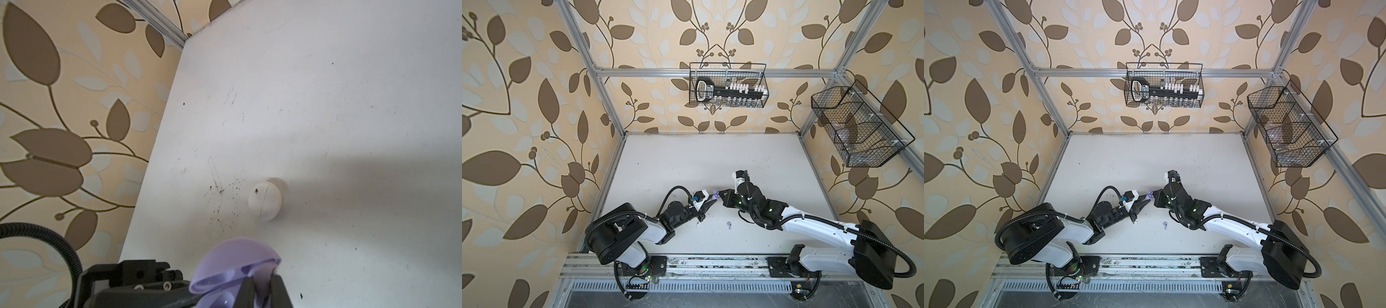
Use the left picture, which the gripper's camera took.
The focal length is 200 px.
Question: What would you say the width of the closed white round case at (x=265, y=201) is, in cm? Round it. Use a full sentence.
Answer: The physical width of the closed white round case at (x=265, y=201) comes out to 5cm.

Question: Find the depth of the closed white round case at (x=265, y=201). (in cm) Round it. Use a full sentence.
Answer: The estimated depth of the closed white round case at (x=265, y=201) from the camera is 26cm.

